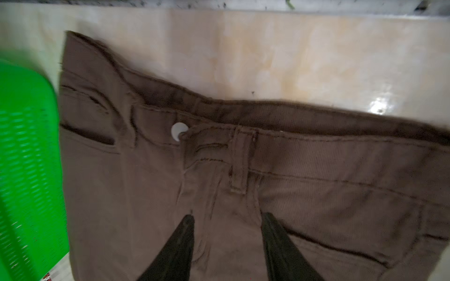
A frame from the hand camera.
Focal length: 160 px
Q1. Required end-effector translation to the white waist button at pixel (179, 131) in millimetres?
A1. 44 millimeters to the left, 27 millimeters up and 73 millimeters forward in the hand's frame.

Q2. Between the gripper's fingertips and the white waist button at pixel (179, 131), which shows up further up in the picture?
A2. In the picture, the white waist button at pixel (179, 131) appears further up.

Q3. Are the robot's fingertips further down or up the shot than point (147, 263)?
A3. In the shot, the robot's fingertips appear further up.

